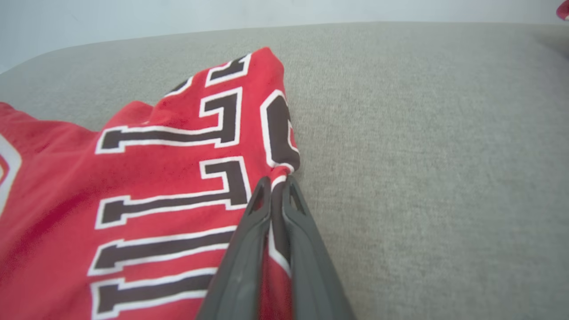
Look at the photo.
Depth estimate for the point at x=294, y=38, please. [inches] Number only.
10.0
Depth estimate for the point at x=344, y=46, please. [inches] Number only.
8.8
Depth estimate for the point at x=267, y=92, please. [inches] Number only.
4.4
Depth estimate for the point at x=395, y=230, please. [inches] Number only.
3.9
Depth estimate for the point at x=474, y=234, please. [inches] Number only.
3.7
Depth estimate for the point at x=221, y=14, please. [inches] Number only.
18.2
